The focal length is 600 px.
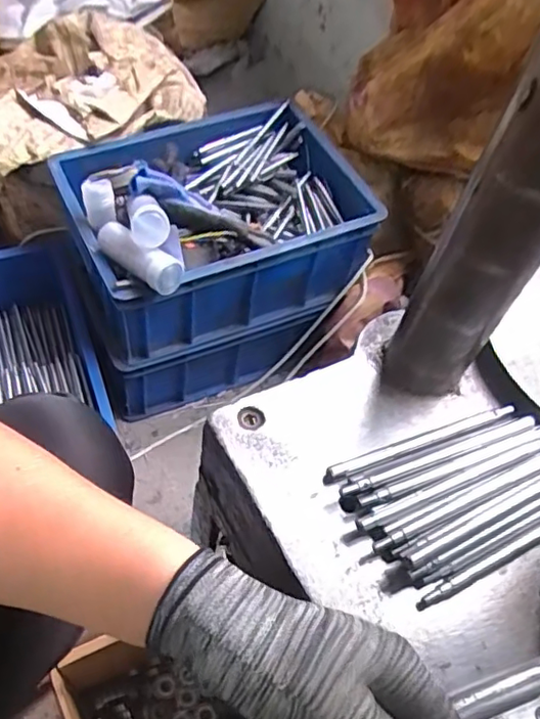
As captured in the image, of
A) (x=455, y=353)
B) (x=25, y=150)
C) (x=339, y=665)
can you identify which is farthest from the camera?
(x=25, y=150)

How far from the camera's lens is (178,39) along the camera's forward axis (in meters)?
1.568

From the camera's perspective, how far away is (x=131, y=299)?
2.544 feet

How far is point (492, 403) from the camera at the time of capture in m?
0.517

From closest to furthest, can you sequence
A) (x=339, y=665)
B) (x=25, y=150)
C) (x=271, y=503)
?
1. (x=339, y=665)
2. (x=271, y=503)
3. (x=25, y=150)

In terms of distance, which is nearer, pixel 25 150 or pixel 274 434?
pixel 274 434

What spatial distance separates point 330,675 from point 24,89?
3.341ft

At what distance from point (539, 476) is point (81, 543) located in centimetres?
33.2

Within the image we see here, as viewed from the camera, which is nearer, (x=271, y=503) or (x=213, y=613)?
(x=213, y=613)

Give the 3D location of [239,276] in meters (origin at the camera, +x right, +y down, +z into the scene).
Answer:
(-0.046, -0.102, 0.852)

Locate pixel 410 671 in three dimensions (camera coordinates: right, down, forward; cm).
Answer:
(6.5, 14.4, 26.4)

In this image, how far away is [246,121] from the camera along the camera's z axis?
1.044 metres

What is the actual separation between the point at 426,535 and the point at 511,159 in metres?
0.231

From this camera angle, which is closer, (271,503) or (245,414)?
(271,503)

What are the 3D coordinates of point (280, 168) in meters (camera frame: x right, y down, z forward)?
(0.008, -0.284, 1.030)

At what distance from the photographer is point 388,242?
3.636 ft

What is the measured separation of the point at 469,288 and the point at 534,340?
0.135m

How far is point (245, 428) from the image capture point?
0.480 meters

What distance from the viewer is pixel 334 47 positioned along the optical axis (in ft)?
5.311

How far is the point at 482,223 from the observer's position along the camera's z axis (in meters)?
0.414

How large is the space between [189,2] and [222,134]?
0.663m

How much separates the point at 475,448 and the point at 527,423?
0.166 ft

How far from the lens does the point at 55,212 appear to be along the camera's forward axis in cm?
103.2
